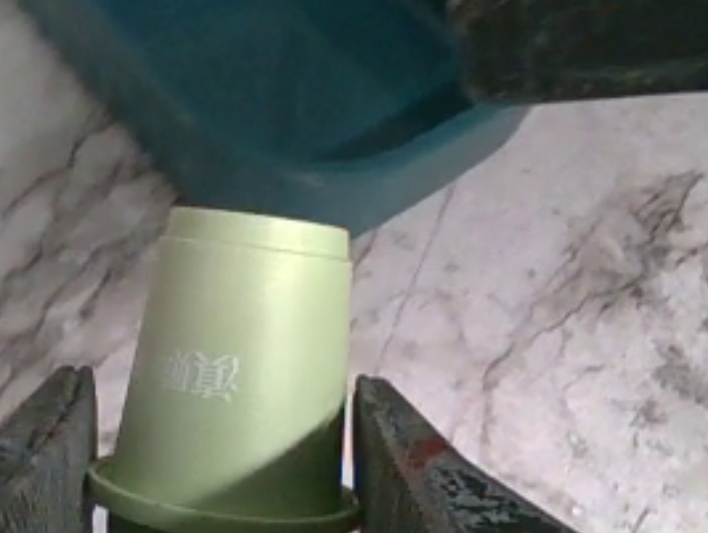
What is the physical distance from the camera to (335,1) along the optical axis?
1.390ft

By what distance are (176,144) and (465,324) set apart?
0.377 ft

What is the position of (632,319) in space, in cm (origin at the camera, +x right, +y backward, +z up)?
(9.5, -37.2, -1.8)

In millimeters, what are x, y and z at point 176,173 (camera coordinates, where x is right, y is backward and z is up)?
(-60, -342, 31)

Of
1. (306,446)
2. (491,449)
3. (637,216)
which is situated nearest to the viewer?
(306,446)

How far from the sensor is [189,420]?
12.3cm

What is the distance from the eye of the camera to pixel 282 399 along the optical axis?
0.13 metres

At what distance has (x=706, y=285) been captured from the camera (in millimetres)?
386

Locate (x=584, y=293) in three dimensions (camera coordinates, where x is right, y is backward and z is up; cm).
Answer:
(8.0, -37.4, -0.9)

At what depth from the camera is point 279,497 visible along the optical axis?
12.5 cm

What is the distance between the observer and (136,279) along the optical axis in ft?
1.12

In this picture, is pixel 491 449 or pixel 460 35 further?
pixel 491 449

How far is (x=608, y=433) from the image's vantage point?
1.134 ft

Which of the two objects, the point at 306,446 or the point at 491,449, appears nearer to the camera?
the point at 306,446

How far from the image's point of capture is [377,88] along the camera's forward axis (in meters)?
0.40

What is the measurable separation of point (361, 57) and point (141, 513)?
31.3cm

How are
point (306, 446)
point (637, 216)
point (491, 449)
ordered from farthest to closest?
1. point (637, 216)
2. point (491, 449)
3. point (306, 446)

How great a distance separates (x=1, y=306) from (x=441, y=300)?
147mm

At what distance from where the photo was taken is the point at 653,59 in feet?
0.43

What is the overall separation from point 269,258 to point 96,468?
0.04 m

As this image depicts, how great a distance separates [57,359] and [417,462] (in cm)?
23.5

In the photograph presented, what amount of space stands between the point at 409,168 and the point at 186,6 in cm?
14.5
